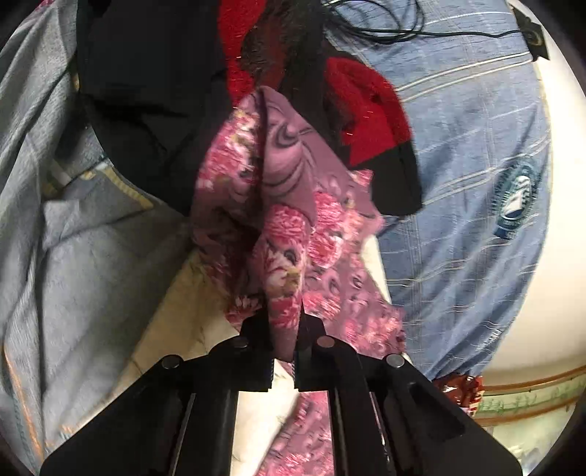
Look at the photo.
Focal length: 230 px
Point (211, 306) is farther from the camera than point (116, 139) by 39 millimeters.
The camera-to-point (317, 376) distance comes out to 62 millimeters.
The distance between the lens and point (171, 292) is 102 millimeters.
